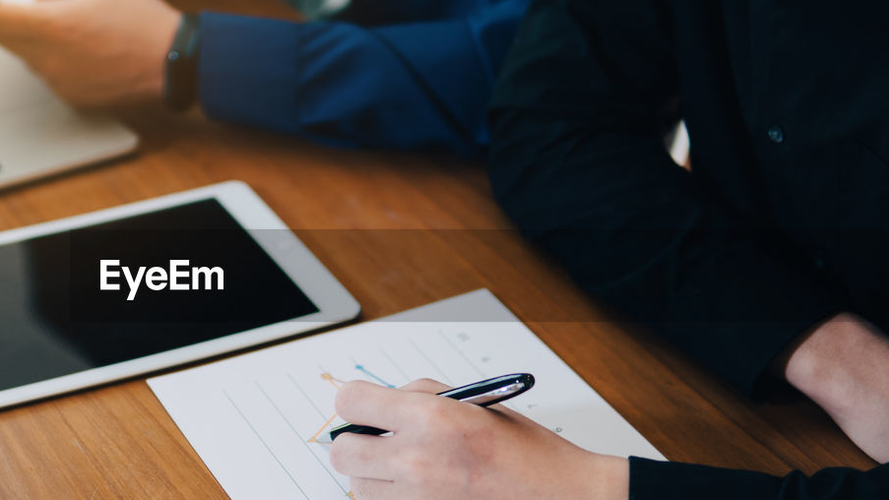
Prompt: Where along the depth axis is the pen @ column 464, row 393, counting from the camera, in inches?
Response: It's 29.4 in away.

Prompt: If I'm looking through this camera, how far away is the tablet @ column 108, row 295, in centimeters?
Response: Somewhere near 87.5 cm.

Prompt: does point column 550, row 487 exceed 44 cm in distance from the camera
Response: Yep.

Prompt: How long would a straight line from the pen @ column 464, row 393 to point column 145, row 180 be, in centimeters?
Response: I get 32.7 cm.

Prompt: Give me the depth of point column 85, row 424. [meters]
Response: I'd estimate 0.790 m.

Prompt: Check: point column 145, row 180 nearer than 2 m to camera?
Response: Yep.

